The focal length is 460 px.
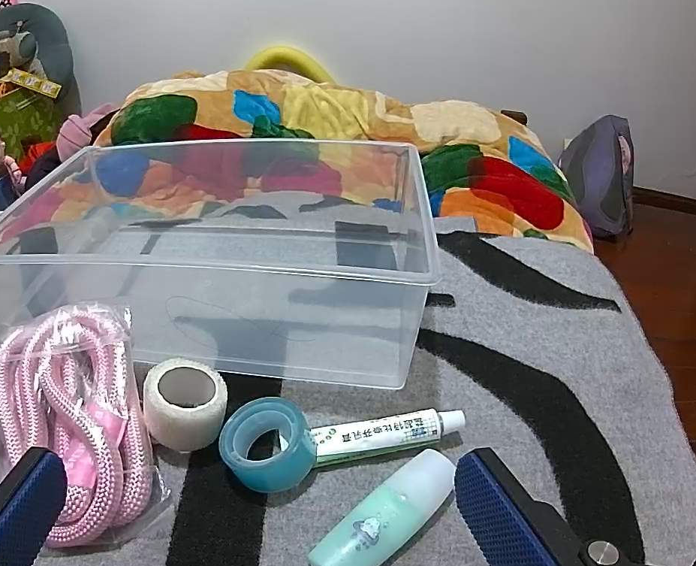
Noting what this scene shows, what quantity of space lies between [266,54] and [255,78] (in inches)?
32.56

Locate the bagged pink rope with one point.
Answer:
(76,418)

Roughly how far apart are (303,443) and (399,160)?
209mm

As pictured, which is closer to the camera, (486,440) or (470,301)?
(486,440)

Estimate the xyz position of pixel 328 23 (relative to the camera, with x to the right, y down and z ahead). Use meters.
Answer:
(-0.029, -0.947, 1.513)

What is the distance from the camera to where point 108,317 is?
20.2 centimetres

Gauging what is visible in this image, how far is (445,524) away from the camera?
0.171 metres

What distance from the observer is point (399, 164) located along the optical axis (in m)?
0.316

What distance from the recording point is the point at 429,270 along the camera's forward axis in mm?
190

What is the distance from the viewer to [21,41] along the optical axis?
1295 mm

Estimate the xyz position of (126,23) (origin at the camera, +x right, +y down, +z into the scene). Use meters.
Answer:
(-0.798, -1.041, 1.455)

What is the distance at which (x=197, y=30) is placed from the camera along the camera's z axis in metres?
1.505

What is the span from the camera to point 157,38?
1510 mm

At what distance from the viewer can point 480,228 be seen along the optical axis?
1.954 ft

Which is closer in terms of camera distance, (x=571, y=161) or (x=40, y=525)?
(x=40, y=525)

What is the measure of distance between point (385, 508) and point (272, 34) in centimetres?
172.5

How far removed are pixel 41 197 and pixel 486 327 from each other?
0.302 metres
